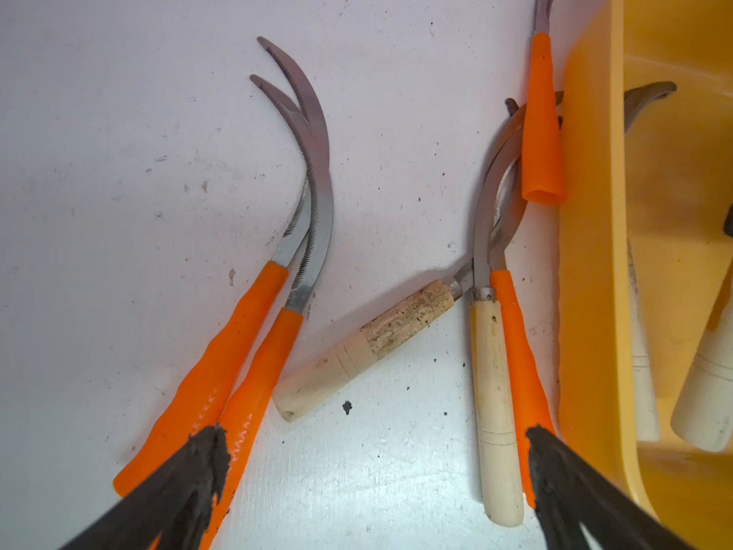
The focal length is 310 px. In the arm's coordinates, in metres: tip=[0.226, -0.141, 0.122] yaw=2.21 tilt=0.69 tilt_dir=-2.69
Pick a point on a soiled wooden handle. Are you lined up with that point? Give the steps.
Soiled wooden handle: pixel (317, 381)
Where the gripper would land if it went straight down: (343, 388)
Error right in the picture ≈ -0.017 m
Error up in the picture ≈ 0.008 m
Picture right, in the arm's axes = (cos(yaw), sin(yaw)) = (cos(2.21), sin(2.21)) = (-0.597, 0.803)
Picture up, in the arm's axes = (-sin(yaw), cos(yaw)) = (-0.803, -0.597)
Move = error right * picture right + error up * picture up = -0.017 * (-0.597, 0.803) + 0.008 * (-0.803, -0.597) = (0.004, -0.018) m
New position = tip + move = (0.226, -0.141) + (0.004, -0.018) = (0.230, -0.159) m
Length of the move = sqrt(0.004^2 + (-0.018)^2) = 0.018 m
Lined up (within 0.02 m)? 0.018 < 0.02, so yes
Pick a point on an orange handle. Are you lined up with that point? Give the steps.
Orange handle: pixel (195, 407)
Where the gripper would land if it went straight down: (343, 388)
Error right in the picture ≈ -0.087 m
Error up in the picture ≈ -0.006 m
Picture right, in the arm's axes = (cos(yaw), sin(yaw)) = (cos(2.21), sin(2.21)) = (-0.597, 0.803)
Picture up, in the arm's axes = (-sin(yaw), cos(yaw)) = (-0.803, -0.597)
Move = error right * picture right + error up * picture up = -0.087 * (-0.597, 0.803) + (-0.006) * (-0.803, -0.597) = (0.057, -0.066) m
New position = tip + move = (0.226, -0.141) + (0.057, -0.066) = (0.283, -0.207) m
Length of the move = sqrt(0.057^2 + (-0.066)^2) = 0.087 m
Lined up (within 0.02 m)? 0.087 >= 0.02, so no
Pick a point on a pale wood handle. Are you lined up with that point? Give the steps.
Pale wood handle: pixel (494, 411)
Where the gripper would land if it went straight down: (343, 388)
Error right in the picture ≈ 0.093 m
Error up in the picture ≈ -0.012 m
Picture right, in the arm's axes = (cos(yaw), sin(yaw)) = (cos(2.21), sin(2.21)) = (-0.597, 0.803)
Picture up, in the arm's axes = (-sin(yaw), cos(yaw)) = (-0.803, -0.597)
Move = error right * picture right + error up * picture up = 0.093 * (-0.597, 0.803) + (-0.012) * (-0.803, -0.597) = (-0.046, 0.082) m
New position = tip + move = (0.226, -0.141) + (-0.046, 0.082) = (0.180, -0.059) m
Length of the move = sqrt((-0.046)^2 + 0.082^2) = 0.094 m
Lined up (within 0.02 m)? 0.094 >= 0.02, so no
